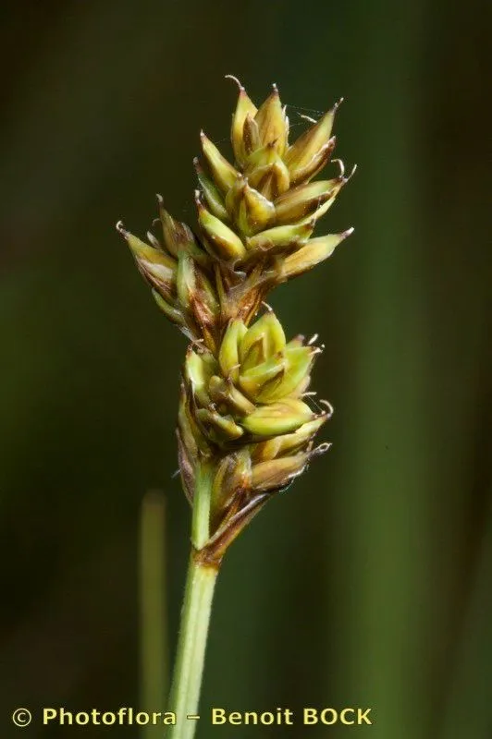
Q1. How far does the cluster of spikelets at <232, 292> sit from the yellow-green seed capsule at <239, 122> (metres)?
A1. Around 0.007m

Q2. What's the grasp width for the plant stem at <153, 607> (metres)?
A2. Around 0.001m

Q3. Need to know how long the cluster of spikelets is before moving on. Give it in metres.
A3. Around 0.018m

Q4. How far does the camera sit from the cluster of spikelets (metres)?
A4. Around 0.055m

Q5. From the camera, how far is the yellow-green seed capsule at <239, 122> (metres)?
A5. Around 0.056m

